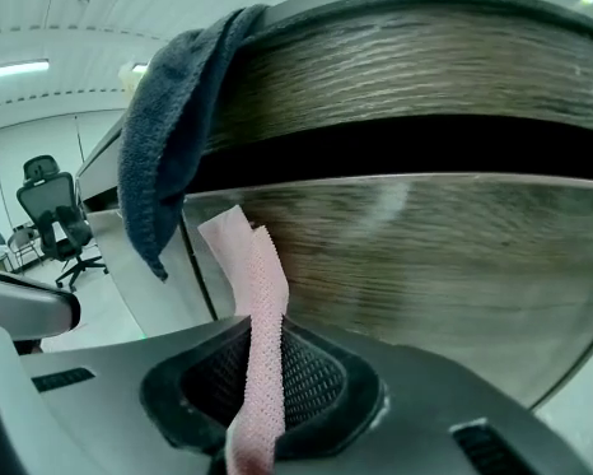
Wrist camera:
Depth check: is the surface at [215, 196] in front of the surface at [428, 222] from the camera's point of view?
no
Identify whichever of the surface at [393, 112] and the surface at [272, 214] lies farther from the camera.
the surface at [272, 214]
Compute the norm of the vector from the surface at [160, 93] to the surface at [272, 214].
0.084 m
